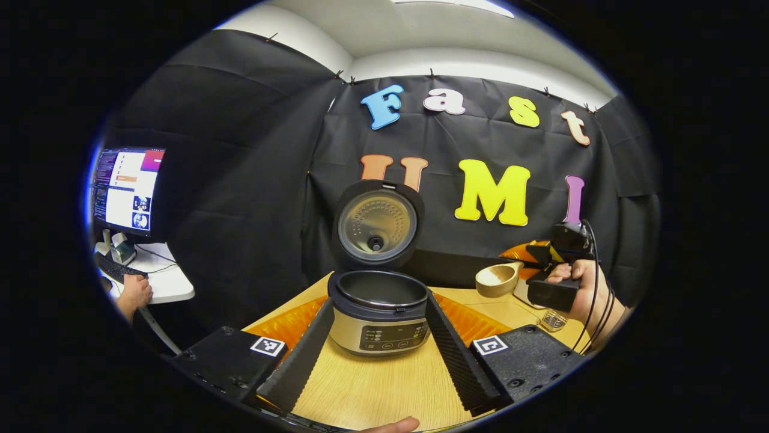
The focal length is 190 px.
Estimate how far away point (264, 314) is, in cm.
70.2
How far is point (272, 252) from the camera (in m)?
0.752
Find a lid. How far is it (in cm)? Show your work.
Position in the image: (380, 208)
Endpoints: (335, 218), (418, 233)
Size in the image = √((418 − 335)² + (233 − 218)²) = 84 px
True size ≈ 19.8 cm
Depth = focal length × true size / size in the image = 190 × 19.8 / 84 = 44.8 cm
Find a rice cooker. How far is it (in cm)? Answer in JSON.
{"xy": [380, 328], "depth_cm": 23.2}
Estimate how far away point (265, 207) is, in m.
0.720
